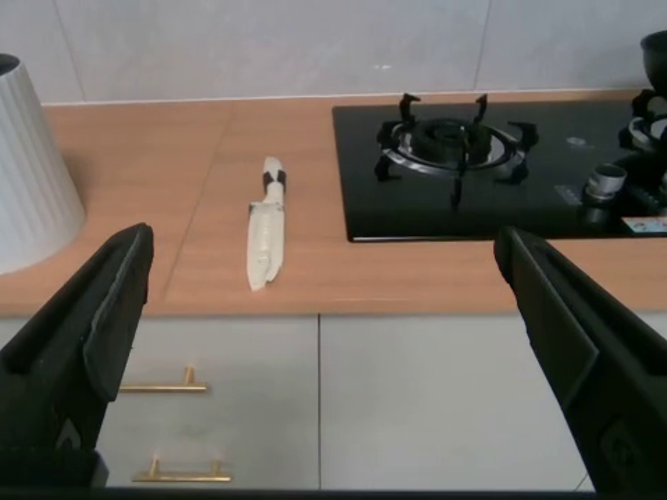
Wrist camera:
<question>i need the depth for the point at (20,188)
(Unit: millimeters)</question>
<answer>430 mm.</answer>
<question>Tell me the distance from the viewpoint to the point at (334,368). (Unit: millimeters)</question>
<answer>529 mm.</answer>
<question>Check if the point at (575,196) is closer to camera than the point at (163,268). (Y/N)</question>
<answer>N.</answer>
